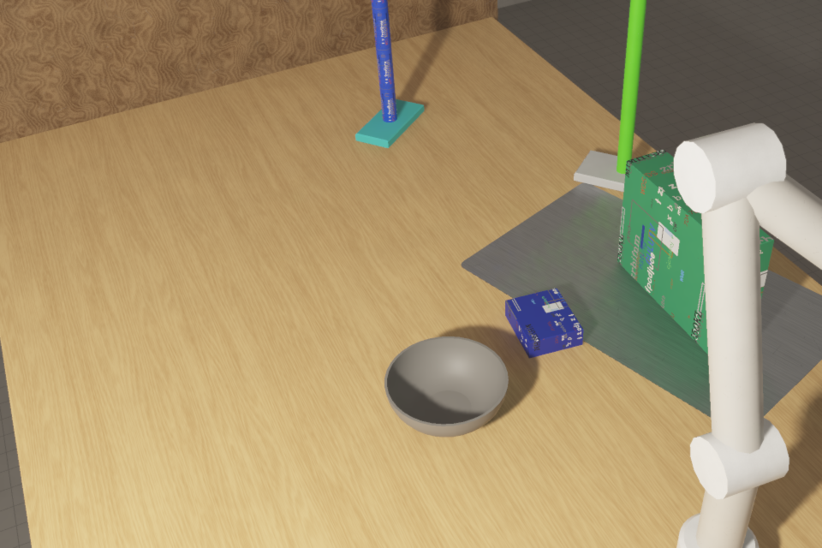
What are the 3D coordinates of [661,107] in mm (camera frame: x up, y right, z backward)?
(570, 857, -3324)

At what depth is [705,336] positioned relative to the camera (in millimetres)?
1155

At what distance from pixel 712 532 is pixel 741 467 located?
10.4 centimetres

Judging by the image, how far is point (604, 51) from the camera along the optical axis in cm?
365.9

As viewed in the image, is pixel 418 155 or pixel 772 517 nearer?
pixel 772 517

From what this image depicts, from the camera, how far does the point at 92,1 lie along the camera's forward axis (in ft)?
5.189

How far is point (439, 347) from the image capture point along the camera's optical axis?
3.760ft

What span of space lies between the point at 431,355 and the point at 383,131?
0.542 metres

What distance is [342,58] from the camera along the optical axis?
5.945 ft

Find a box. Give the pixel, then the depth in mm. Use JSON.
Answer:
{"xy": [544, 323], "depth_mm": 1182}

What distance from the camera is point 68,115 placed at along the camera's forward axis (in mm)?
1675

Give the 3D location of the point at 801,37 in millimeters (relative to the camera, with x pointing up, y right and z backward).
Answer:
(889, 1464, -3647)

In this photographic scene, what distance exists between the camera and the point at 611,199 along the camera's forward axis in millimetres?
1416

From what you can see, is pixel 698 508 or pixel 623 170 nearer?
pixel 698 508

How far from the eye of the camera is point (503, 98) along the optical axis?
1662 millimetres

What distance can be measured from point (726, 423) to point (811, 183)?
7.715 ft

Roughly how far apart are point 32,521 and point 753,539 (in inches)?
29.10
